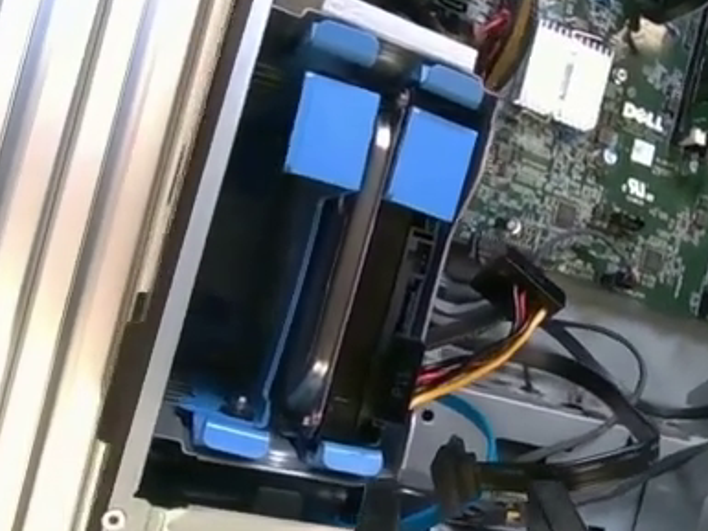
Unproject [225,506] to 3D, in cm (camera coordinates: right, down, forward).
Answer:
(-3.0, 5.7, 17.3)

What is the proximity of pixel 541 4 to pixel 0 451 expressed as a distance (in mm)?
325

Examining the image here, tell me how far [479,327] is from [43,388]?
209 millimetres

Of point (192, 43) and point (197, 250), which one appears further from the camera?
point (192, 43)

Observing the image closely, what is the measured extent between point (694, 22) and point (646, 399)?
20.7 cm

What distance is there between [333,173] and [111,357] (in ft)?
0.62

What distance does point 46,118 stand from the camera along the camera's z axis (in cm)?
32.8

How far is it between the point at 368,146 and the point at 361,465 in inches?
3.30

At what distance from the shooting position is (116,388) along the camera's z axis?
0.17 meters

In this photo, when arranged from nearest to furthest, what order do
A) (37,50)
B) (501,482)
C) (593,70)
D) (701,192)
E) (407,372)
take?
(501,482), (407,372), (37,50), (593,70), (701,192)

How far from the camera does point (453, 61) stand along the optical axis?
19.9 cm

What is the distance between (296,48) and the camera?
19.4 centimetres

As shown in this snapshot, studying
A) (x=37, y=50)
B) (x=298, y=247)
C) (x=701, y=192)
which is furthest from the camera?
(x=701, y=192)

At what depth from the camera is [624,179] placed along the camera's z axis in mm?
372

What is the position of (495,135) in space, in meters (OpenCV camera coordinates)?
(0.069, -0.063, 0.352)

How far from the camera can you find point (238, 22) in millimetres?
171

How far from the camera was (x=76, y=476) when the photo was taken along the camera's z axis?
0.33 metres

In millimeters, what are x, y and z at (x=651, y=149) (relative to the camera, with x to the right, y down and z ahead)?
(157, -61, 375)

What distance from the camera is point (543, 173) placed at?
1.179 feet

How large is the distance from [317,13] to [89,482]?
9.44 inches

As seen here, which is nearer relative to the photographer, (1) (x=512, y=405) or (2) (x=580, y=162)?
(1) (x=512, y=405)

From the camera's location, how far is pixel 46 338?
1.077 ft

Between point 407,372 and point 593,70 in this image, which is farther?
point 593,70
